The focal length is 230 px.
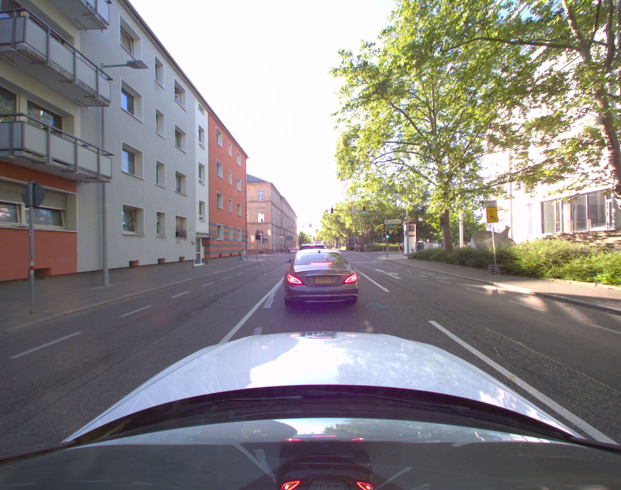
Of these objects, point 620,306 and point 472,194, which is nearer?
point 620,306

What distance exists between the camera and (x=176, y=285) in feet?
33.4

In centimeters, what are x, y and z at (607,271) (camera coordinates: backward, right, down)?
(-710, 895, 84)

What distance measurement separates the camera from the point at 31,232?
6.92 metres

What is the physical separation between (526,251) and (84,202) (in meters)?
17.9

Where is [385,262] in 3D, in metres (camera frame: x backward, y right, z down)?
(-20.74, 6.28, 1.65)

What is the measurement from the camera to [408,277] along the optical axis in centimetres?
1095

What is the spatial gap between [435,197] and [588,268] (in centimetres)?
968

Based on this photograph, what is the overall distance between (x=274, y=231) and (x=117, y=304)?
4179 centimetres

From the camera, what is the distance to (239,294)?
7.65 meters

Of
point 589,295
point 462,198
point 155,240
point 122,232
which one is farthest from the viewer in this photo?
point 462,198

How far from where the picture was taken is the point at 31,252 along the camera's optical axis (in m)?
6.91

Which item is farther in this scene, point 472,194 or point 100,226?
point 472,194

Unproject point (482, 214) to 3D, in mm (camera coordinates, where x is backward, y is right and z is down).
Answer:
(-49605, 35796, -6083)

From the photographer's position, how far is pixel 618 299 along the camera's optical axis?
5.85 meters

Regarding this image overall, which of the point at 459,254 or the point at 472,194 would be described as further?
the point at 472,194

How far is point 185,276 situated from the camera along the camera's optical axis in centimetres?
1205

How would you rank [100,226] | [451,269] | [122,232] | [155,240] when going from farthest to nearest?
[451,269] → [155,240] → [122,232] → [100,226]

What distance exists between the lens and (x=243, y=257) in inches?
1028

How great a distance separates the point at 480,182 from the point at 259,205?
3591 centimetres

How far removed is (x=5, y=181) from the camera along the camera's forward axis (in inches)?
258

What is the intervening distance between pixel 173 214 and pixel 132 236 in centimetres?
337

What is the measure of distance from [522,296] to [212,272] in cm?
1430
